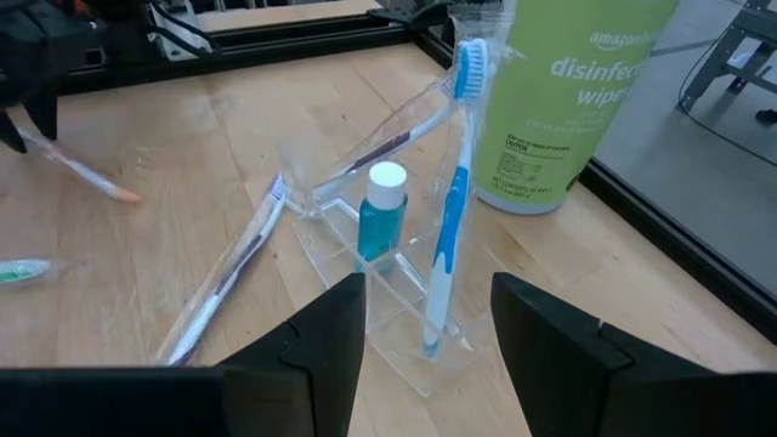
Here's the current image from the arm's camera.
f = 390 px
Lateral shift needed to align the end effector with the teal white-capped tube seen at (383, 219), in mm?
Answer: The side-to-side move that centers the gripper on the teal white-capped tube seen at (383, 219) is 15 mm left.
Gripper pointing at the blue toothbrush seen at (452, 231) with under 15 mm of offset from its axis?
Answer: nope
What's the z-distance of the teal white-capped tube seen at (383, 219) from the camera, in mm?
Answer: The camera is separated from the teal white-capped tube seen at (383, 219) by 252 mm.
How far does the hand need to go straight ahead to be even with the blue toothbrush seen at (452, 231), in mm?
Answer: The fingertips would draw even with the blue toothbrush seen at (452, 231) after a forward move of 97 mm.
